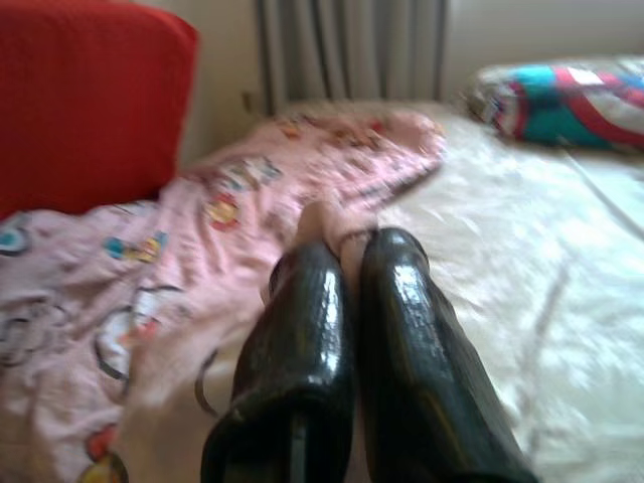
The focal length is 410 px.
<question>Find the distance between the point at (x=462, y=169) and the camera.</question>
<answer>Its depth is about 41.4 inches.</answer>
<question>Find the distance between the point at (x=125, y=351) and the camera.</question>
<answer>Its depth is about 20.9 inches.</answer>
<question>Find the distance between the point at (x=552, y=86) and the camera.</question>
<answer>Its depth is about 43.5 inches.</answer>
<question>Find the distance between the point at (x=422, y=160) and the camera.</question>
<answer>Its depth is about 40.8 inches.</answer>
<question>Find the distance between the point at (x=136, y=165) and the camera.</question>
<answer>Its depth is about 34.4 inches.</answer>
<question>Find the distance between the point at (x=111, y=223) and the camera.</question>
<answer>Its depth is about 28.4 inches.</answer>
